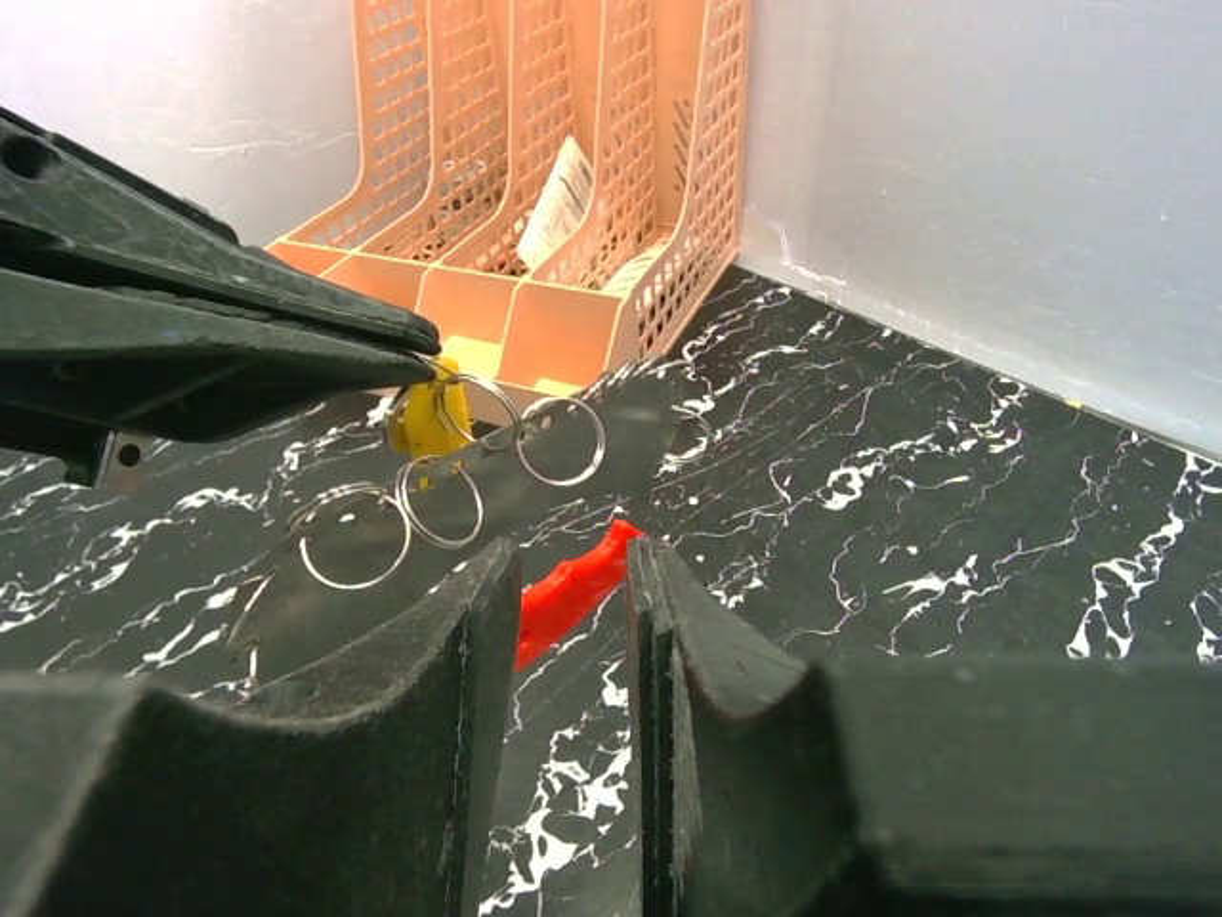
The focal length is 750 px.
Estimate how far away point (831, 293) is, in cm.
67.7
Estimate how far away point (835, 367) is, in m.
0.585
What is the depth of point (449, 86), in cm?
65.6
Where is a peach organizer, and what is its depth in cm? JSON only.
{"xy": [472, 86], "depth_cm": 68.1}
